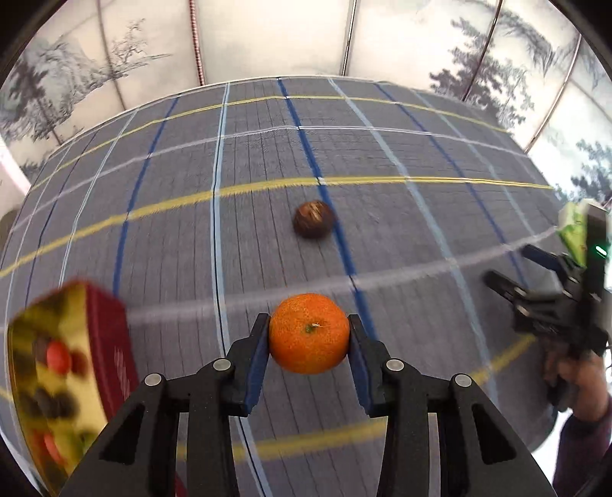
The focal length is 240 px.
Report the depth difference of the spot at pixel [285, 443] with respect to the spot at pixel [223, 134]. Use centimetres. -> -14.4
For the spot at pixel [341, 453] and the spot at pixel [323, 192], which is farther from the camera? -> spot at pixel [323, 192]
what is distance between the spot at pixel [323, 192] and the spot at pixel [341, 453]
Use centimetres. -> 22.3
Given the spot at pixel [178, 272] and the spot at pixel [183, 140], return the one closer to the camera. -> spot at pixel [178, 272]
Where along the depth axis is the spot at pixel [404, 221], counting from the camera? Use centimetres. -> 21.3
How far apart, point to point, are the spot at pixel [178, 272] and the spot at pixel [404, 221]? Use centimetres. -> 20.9
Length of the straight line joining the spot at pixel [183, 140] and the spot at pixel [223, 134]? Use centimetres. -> 5.9
